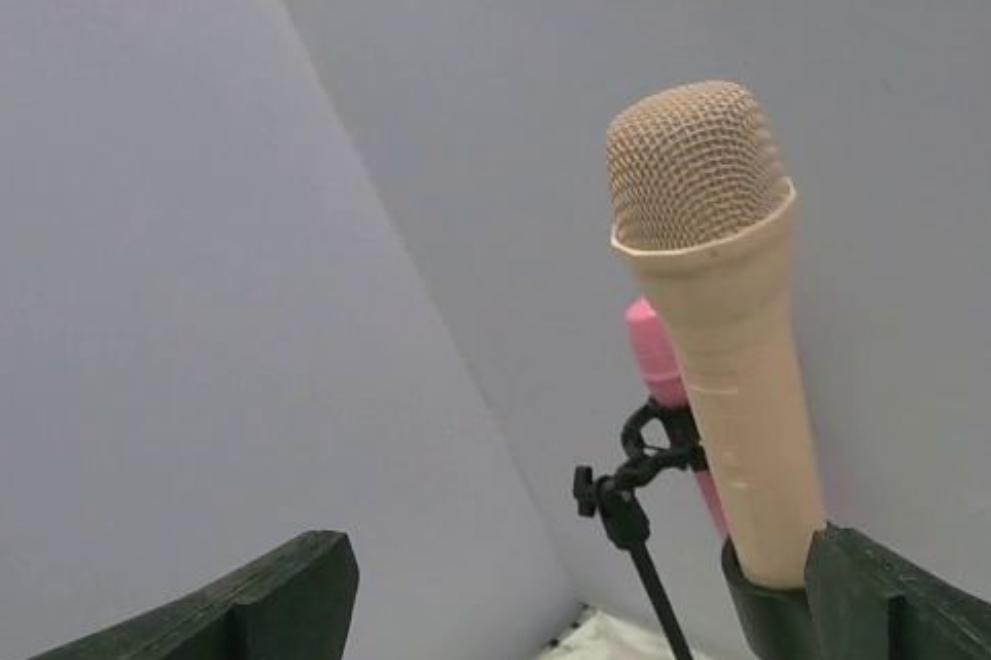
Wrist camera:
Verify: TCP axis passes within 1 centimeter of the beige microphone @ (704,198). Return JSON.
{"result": false}
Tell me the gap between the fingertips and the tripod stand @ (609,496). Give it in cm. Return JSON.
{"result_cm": 27}
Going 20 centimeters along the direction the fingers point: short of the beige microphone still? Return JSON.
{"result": false}
